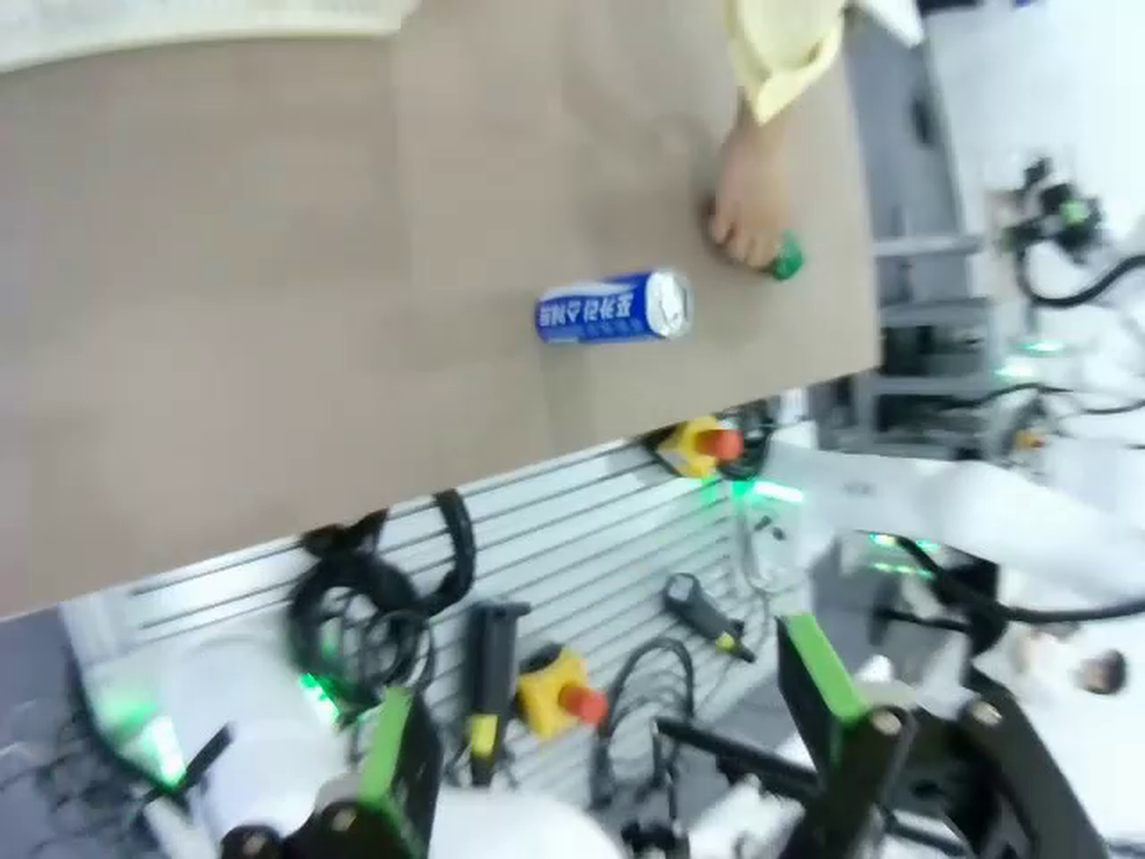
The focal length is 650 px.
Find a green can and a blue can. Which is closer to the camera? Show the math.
Green can: pixel (782, 260), depth ≈ 70.5 cm
Blue can: pixel (614, 308), depth ≈ 46.7 cm
Compare the depths: 46.7 < 70.5
Answer: blue can
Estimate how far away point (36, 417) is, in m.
0.300
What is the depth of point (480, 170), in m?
0.495
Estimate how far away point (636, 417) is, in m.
0.628
